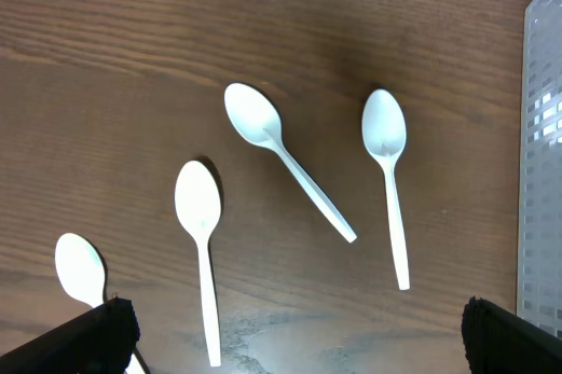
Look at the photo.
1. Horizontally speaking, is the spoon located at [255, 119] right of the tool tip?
no
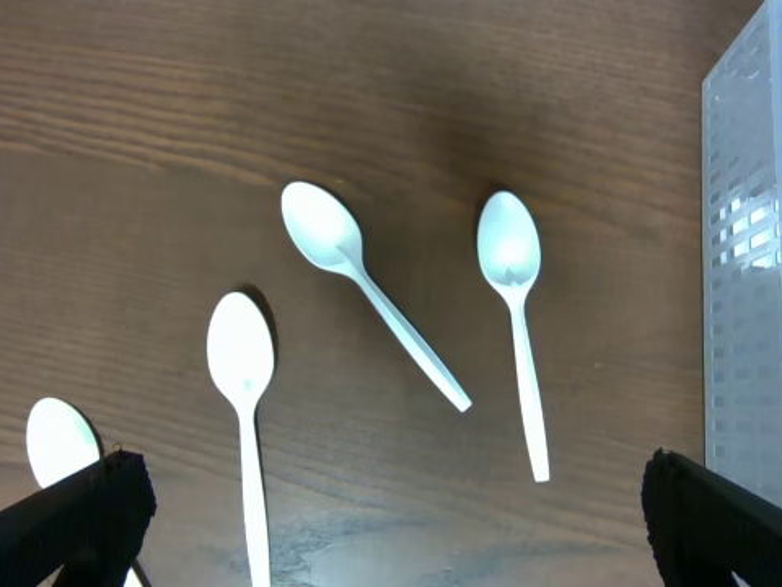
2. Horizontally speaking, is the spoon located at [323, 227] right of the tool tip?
no
